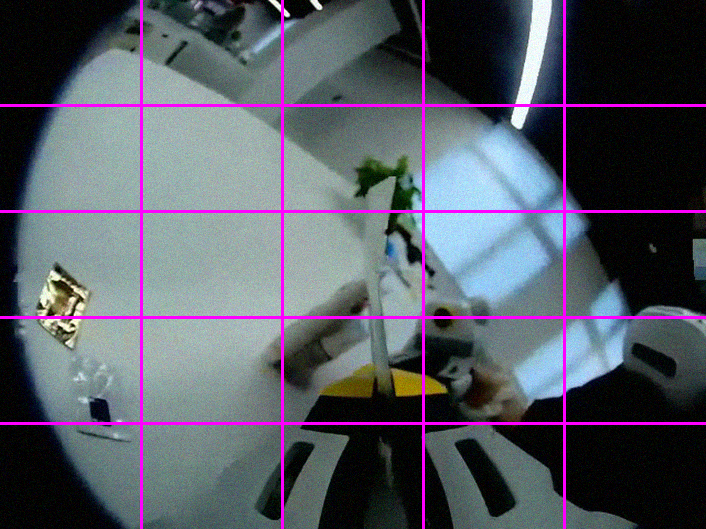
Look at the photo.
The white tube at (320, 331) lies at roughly 0.23 m from the camera.
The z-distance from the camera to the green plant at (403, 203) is 1.05 m.
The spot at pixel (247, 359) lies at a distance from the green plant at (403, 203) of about 0.96 m.
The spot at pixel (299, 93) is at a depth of 2.07 m.
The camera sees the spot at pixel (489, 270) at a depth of 2.26 m.
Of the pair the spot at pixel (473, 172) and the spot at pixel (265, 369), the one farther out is the spot at pixel (473, 172).
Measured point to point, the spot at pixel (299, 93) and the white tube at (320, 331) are 2.97 m apart.
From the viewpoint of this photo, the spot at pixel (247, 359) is 0.23 m away.
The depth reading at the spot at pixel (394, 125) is 2.38 m.
